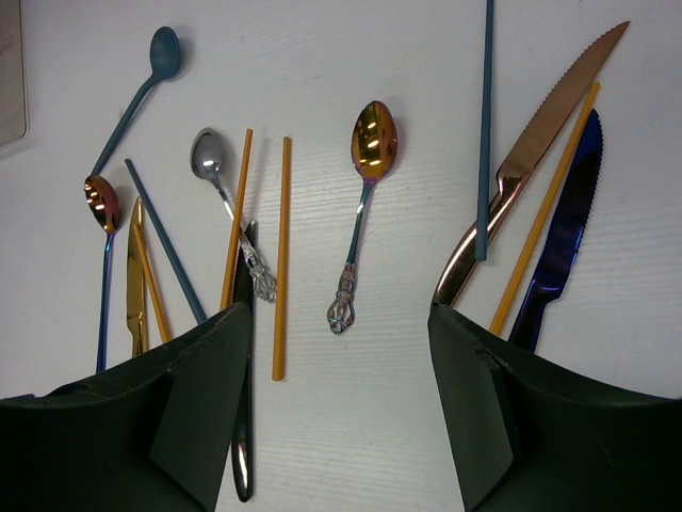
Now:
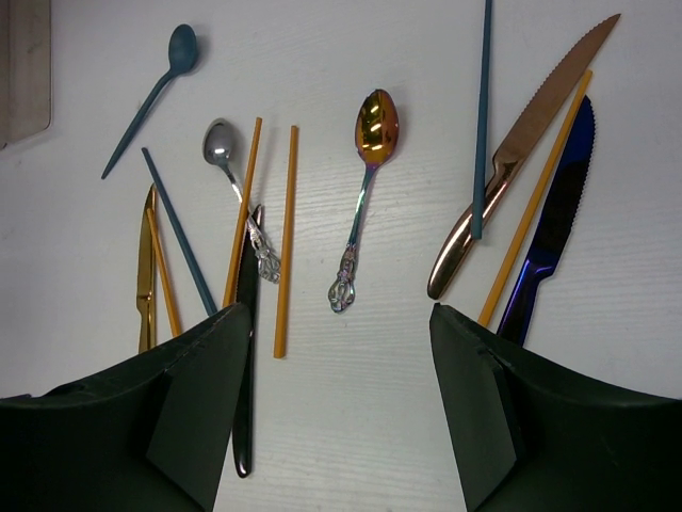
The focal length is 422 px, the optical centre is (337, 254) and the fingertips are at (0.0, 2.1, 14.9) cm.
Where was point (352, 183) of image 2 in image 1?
[349, 199]
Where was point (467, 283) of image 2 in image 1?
[471, 302]
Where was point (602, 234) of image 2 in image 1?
[610, 254]
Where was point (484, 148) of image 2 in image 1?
[487, 164]
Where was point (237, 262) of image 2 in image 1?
[230, 281]
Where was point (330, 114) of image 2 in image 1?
[325, 125]
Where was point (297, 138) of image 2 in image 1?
[290, 150]
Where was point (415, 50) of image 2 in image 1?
[412, 58]
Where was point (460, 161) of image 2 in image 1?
[462, 177]
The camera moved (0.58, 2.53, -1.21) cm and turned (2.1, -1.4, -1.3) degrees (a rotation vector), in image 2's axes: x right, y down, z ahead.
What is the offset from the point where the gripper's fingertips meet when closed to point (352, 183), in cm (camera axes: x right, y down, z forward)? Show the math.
In image 1: (349, 199)
Lens distortion: small
Corrected for the turn = (349, 199) rotated by (-2.1, 1.4, 1.3) degrees = (360, 215)
Shift in y = 215 - 183 = 32 px
Pixels from centre = 215 - 254 = -39 px
Depth = (focal length * move down - pixels from centre * move ahead) / shift = (422 * 2.53 - (-39) * (-1.21)) / 32 = (1067.66 - 47.19) / 32 = 1020.47 / 32 = 31.9 cm
Right of the camera = (x - centre x) * depth / focal length = (352 - 337) * 31.9 / 422 = 1.1 cm
Down from the camera = (y - centre y) * depth / focal length = (183 - 254) * 31.9 / 422 = -5.4 cm
Offset = (right, down, depth) - fingertips = (1.1, -5.4, 31.9) - (0.0, 2.1, 14.9) = (1.1, -7.5, 17.0) cm
Would the fingertips close on that exact spot? no
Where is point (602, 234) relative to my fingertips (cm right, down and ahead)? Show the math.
In image 1: (610, 254)
Lens distortion: small
Corrected for the turn = (610, 254) rotated by (-2.1, 1.4, 1.3) degrees = (625, 276)
Shift in y = 276 - 234 = 42 px
Pixels from centre = 276 - 254 = 22 px
Depth = (focal length * move down - pixels from centre * move ahead) / shift = (422 * 2.53 - 22 * (-1.21)) / 42 = (1067.66 - (-26.62)) / 42 = 1094.28 / 42 = 26.1 cm
Right of the camera ≈ 16.6 cm
Down from the camera ≈ -1.3 cm
Offset = (right, down, depth) - fingertips = (16.6, -1.3, 26.1) - (0.0, 2.1, 14.9) = (16.6, -3.4, 11.2) cm
Would the fingertips close on that exact spot? no
